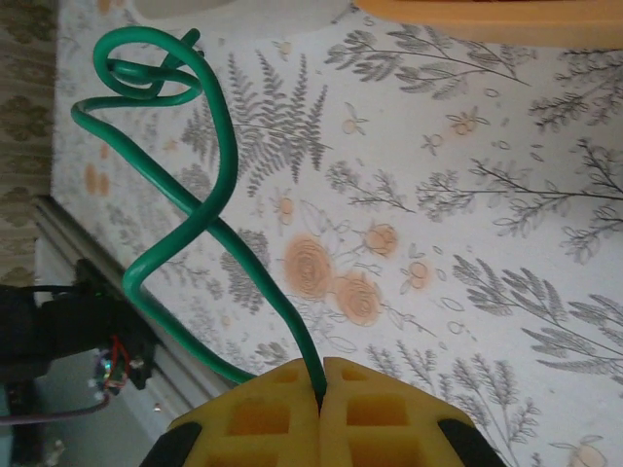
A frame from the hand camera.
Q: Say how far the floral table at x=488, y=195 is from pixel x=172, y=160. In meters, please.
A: around 0.27 meters
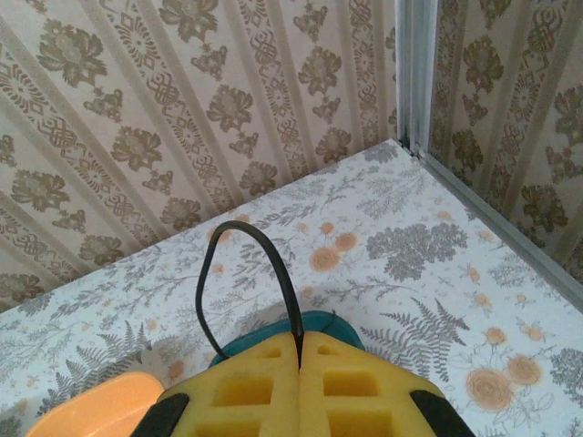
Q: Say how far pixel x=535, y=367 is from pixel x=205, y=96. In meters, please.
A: around 0.50 meters
